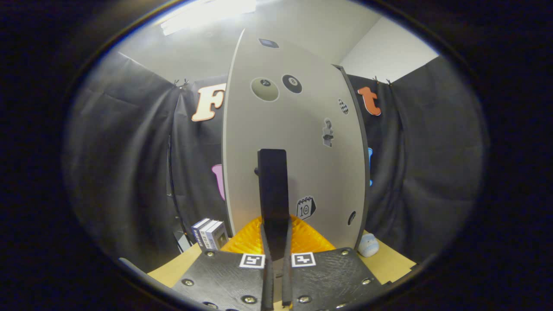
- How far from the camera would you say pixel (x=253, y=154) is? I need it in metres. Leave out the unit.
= 0.158
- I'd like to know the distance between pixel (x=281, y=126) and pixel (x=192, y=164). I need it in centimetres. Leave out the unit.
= 77.7
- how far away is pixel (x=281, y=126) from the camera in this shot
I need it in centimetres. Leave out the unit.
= 18.1
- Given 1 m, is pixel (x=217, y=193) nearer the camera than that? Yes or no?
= yes
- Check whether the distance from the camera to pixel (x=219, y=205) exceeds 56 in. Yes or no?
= no
